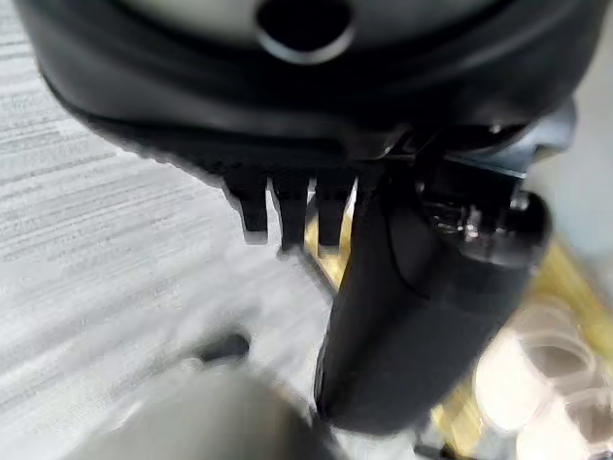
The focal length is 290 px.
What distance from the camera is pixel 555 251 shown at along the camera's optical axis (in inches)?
17.58

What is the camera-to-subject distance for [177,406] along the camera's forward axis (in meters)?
0.15

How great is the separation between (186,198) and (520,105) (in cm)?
64.5

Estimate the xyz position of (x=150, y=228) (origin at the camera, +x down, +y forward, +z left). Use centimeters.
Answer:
(-0.3, 58.5, 30.2)

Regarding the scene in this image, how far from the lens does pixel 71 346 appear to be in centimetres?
50.2

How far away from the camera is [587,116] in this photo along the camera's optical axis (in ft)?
1.27

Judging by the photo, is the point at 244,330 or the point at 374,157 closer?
the point at 374,157

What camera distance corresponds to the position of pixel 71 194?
548 mm

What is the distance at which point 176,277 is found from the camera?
0.58 m

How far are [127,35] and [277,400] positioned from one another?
124 millimetres

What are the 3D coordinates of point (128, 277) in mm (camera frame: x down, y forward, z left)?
(88, 552, 325)

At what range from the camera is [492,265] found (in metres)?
0.04

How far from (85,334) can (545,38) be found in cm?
65.8

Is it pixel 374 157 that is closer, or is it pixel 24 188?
pixel 374 157

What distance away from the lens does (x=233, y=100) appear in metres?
0.05

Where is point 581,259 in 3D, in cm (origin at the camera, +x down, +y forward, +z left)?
(4.5, 43.0, -42.1)

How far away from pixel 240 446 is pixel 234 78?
120mm

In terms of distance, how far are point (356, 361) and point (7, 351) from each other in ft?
2.16

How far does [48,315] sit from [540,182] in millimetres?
831

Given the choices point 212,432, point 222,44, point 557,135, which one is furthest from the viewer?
point 212,432

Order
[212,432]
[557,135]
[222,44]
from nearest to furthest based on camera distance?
[222,44]
[557,135]
[212,432]

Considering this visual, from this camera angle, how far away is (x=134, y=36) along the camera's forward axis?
45mm

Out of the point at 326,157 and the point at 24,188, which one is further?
the point at 24,188
